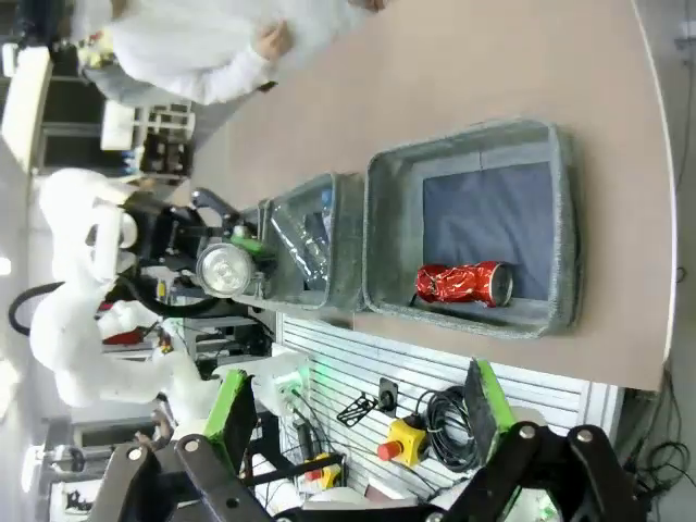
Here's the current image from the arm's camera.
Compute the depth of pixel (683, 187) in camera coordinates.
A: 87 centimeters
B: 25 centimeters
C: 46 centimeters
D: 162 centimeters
A: 87 centimeters
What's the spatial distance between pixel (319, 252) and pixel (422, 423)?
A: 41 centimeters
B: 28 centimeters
A: 41 centimeters
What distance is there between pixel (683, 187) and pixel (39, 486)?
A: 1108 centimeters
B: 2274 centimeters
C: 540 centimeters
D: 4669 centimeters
C: 540 centimeters
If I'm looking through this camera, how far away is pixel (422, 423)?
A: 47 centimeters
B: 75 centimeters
B: 75 centimeters
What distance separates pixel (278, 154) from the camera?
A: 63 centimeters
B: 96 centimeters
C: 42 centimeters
B: 96 centimeters
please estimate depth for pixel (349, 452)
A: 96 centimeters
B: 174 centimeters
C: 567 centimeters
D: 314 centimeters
A: 96 centimeters
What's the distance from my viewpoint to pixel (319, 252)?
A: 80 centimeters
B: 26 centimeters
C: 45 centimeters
A: 80 centimeters
